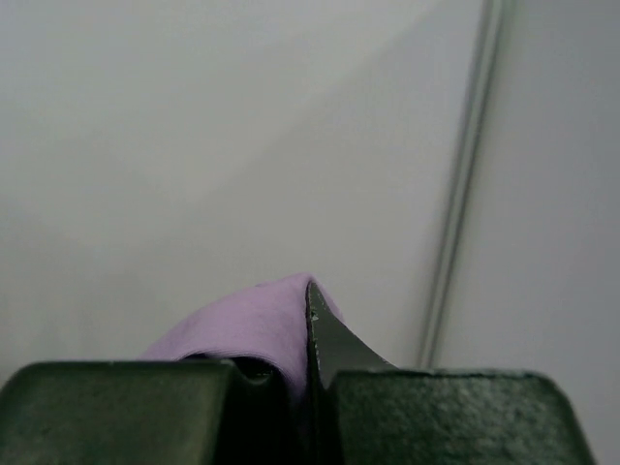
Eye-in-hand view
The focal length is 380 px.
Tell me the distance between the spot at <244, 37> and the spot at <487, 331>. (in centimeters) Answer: 55.9 cm
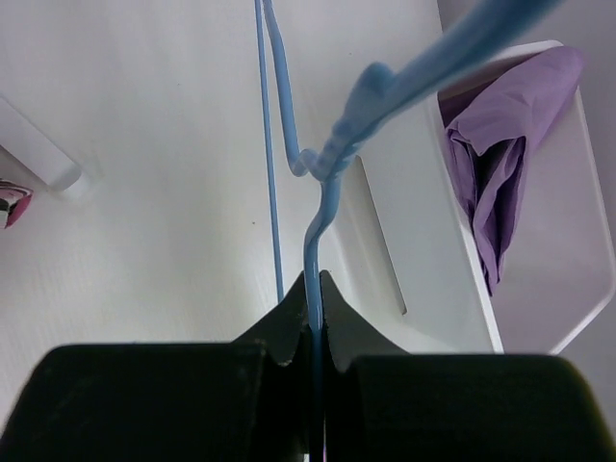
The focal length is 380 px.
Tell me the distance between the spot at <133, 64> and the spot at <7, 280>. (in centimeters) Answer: 23.2 cm
